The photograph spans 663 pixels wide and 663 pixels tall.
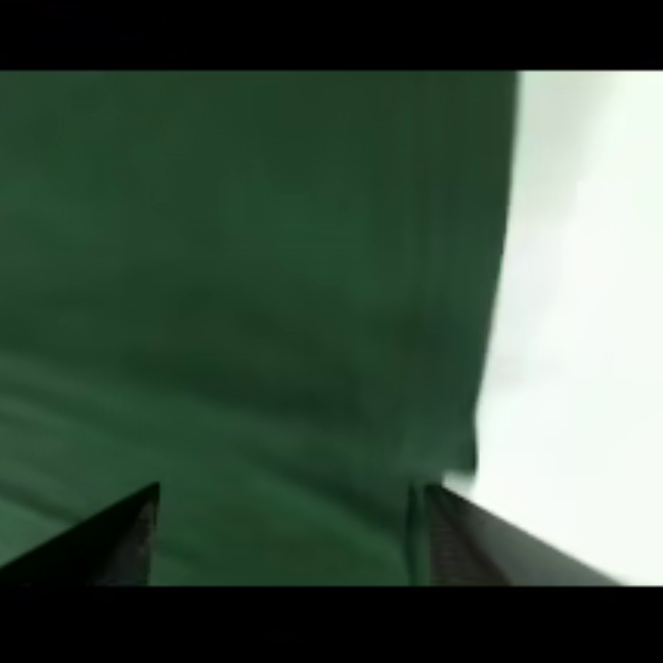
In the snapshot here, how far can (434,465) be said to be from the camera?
244 mm

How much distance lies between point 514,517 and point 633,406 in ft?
0.209

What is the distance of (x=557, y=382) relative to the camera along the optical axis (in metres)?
0.209

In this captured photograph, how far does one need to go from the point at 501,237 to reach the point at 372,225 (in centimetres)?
3.4

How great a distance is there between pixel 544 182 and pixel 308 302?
0.077m

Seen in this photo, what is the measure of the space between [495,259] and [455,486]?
0.302 feet

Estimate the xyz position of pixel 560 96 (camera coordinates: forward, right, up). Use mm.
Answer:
(161, 50, 51)

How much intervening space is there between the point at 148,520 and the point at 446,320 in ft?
0.330

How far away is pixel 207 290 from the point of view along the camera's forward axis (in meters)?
0.228

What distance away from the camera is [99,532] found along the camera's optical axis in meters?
0.152

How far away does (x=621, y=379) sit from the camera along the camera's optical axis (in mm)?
202

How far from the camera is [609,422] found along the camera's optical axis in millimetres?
211

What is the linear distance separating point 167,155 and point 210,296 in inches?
1.90

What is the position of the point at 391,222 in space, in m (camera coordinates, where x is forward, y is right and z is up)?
(0.193, 0.016, 0.029)

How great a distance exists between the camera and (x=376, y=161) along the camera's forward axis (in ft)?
0.600

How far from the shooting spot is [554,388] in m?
0.210

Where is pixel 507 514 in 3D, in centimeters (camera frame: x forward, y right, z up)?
(24.7, 6.1, -6.4)

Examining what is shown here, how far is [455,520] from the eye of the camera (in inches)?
6.69
